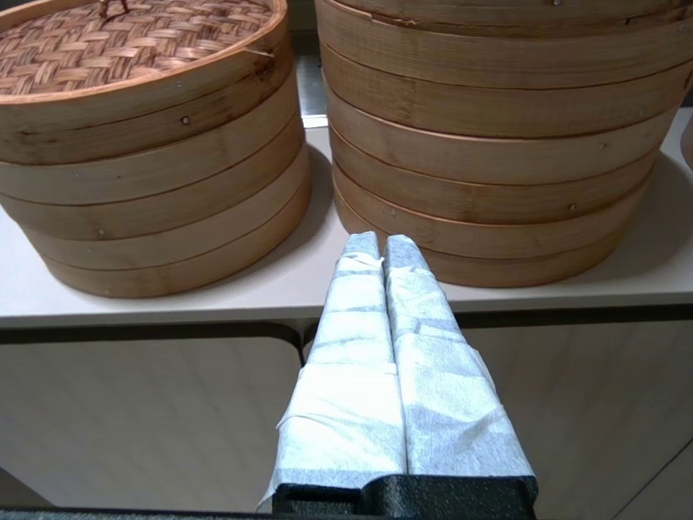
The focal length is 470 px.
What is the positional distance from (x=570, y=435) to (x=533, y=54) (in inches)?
15.81

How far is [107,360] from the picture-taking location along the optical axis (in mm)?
404

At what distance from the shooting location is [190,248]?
13.59 inches

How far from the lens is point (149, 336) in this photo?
384 millimetres

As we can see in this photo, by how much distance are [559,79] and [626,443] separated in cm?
42.3

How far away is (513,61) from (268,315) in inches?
9.36

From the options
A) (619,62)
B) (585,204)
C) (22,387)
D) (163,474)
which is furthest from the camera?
(163,474)

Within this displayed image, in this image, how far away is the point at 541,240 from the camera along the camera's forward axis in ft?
1.06

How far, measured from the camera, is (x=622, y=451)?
50.9cm

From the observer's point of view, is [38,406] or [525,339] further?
[38,406]

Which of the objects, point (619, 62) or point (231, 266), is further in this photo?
point (231, 266)

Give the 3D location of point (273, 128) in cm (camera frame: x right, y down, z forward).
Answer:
(-5.3, -9.5, 33.9)

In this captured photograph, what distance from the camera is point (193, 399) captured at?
44.2 cm

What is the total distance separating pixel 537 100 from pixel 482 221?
0.08 m

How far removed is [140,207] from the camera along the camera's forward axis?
31.0 centimetres

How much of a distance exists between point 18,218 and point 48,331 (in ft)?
0.39

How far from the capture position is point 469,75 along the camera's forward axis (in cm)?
25.1

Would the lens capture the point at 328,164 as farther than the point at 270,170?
Yes

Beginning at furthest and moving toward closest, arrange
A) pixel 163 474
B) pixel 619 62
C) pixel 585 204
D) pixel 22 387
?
1. pixel 163 474
2. pixel 22 387
3. pixel 585 204
4. pixel 619 62

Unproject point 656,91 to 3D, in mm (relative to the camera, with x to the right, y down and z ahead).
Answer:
(174, -95, 265)

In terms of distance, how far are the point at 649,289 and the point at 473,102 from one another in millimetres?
205

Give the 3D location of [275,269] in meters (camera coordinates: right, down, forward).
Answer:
(-0.057, 0.007, 0.380)

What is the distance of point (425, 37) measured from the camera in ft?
0.80
